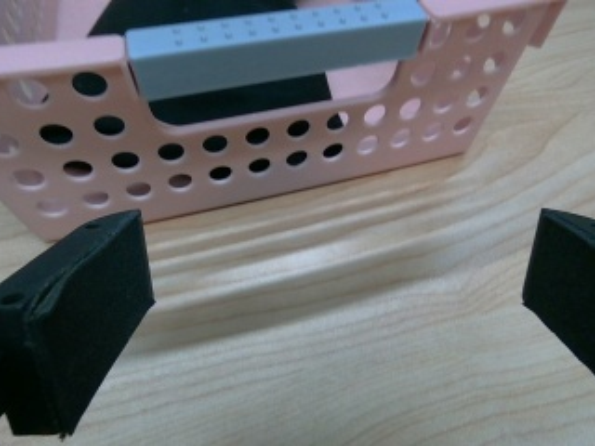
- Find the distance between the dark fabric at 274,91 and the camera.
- 167 mm
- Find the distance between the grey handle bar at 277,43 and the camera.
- 100 mm
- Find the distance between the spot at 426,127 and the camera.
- 165 mm
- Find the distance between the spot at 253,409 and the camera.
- 126 mm
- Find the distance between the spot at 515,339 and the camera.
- 140 mm
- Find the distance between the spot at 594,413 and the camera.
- 127 mm
